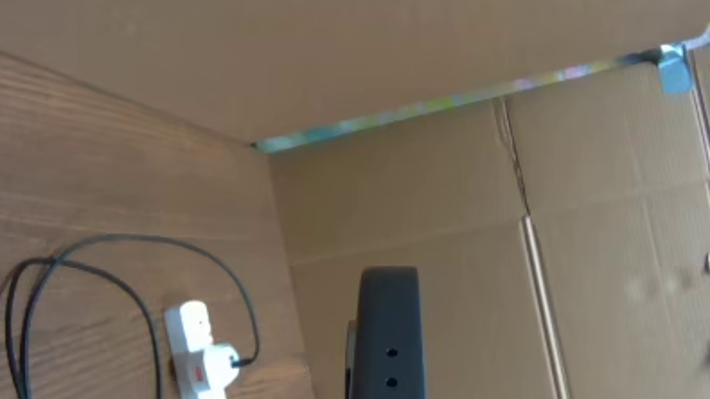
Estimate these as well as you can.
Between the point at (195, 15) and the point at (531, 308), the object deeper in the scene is the point at (531, 308).
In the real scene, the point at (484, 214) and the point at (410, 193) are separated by 14 centimeters, point to point.
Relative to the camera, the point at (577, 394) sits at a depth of 94 centimeters.
